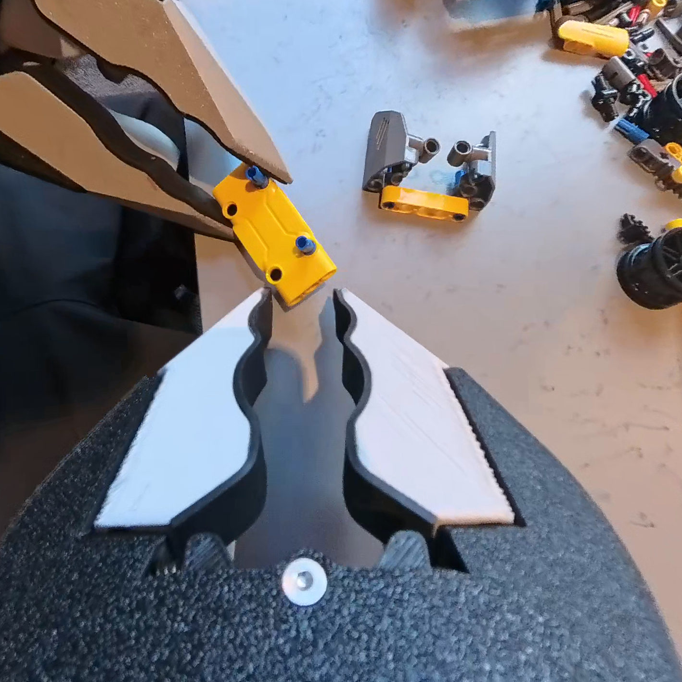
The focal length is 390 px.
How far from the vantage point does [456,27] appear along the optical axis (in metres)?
0.213

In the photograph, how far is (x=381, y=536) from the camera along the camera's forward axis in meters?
0.076

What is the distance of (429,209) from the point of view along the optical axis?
17.5 cm

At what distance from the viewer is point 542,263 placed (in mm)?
185

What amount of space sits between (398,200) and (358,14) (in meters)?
0.119

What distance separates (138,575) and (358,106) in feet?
0.676

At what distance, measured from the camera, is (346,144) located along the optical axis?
0.184 meters

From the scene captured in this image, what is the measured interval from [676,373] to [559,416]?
0.059m

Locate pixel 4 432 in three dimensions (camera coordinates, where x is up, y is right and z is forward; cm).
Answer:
(-5.4, -19.8, 21.1)

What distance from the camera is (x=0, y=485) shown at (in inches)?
7.95

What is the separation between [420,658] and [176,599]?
0.100ft

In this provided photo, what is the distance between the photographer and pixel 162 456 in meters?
0.071

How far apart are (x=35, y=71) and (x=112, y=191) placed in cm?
4.2

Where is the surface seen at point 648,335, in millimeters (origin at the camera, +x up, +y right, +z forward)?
(3, 134, 184)

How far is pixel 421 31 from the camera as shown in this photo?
20.9cm

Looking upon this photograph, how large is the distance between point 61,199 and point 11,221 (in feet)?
0.126

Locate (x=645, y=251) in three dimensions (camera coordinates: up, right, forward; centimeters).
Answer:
(3.9, 13.0, 17.9)

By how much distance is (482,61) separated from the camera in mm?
210
